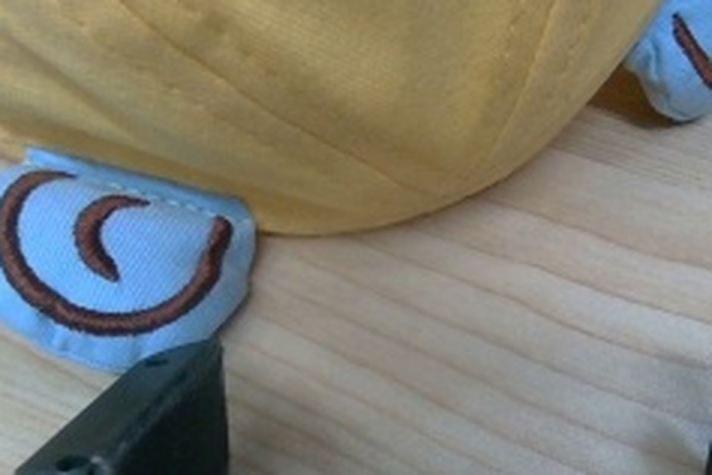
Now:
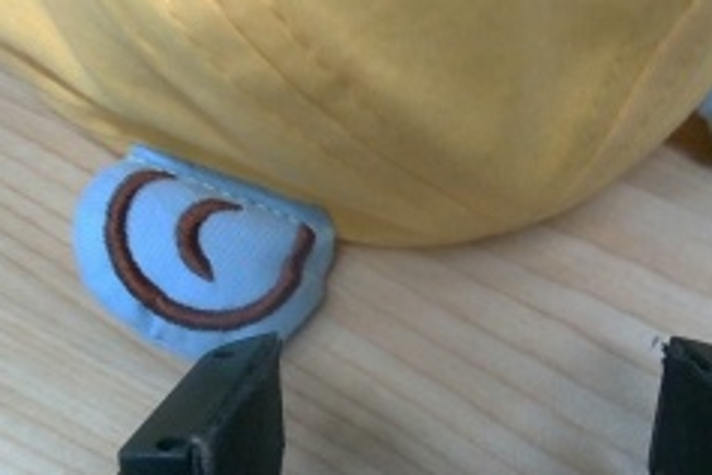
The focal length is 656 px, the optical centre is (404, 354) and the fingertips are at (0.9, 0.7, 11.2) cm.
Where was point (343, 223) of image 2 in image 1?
[263, 212]
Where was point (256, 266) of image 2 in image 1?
[168, 262]
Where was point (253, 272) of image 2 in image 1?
[165, 268]
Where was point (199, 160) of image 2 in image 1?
[100, 156]
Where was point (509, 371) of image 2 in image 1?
[454, 353]
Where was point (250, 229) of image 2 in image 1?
[160, 225]
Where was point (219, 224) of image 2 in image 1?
[123, 220]
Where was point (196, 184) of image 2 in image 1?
[99, 183]
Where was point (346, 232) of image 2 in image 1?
[268, 223]
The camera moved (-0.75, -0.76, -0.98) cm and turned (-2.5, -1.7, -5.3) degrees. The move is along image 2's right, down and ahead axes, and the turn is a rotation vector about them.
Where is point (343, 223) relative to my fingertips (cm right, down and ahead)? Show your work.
Match in image 1: (263, 212)
Lens distortion: small
Corrected for the turn = (263, 212) rotated by (2.5, 1.7, 5.3) degrees = (297, 171)
Disparity in y = 171 − 223 = -52 px
Pixels from centre = 171 − 354 = -183 px
Depth = (focal length × move down − pixels from centre × move ahead) / disparity = (656 × (-0.76) − (-183) × (-0.98)) / (-52) = (-498.56 − 179.34) / (-52) = -677.9 / (-52) = 13.0 cm
Right of the camera = (x − centre x) × depth / focal length = (343 − 404) × 13.0 / 656 = -1.2 cm
Down from the camera = (y − centre y) × depth / focal length = (223 − 354) × 13.0 / 656 = -2.6 cm
From the fingertips = (right, down, depth) − fingertips = (-1.2, -2.6, 13.0) − (0.9, 0.7, 11.2) = (-2.1, -3.3, 1.8) cm
If I closed now, would that point be between the fingertips? no
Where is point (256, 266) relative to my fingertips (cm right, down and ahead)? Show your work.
Match in image 1: (168, 262)
Lens distortion: small
Corrected for the turn = (168, 262) rotated by (2.5, 1.7, 5.3) degrees = (199, 213)
Disparity in x = 199 − 256 = -57 px
Pixels from centre = 199 − 404 = -205 px
Depth = (focal length × move right − pixels from centre × move ahead) / disparity = (656 × (-0.75) − (-205) × (-0.98)) / (-57) = (-492 − 200.9) / (-57) = -692.9 / (-57) = 12.2 cm
Right of the camera = (x − centre x) × depth / focal length = (256 − 404) × 12.2 / 656 = -2.8 cm
Down from the camera = (y − centre y) × depth / focal length = (266 − 354) × 12.2 / 656 = -1.6 cm
From the fingertips = (right, down, depth) − fingertips = (-2.8, -1.6, 12.2) − (0.9, 0.7, 11.2) = (-3.7, -2.3, 1.0) cm
If I closed now, would that point be between the fingertips? no
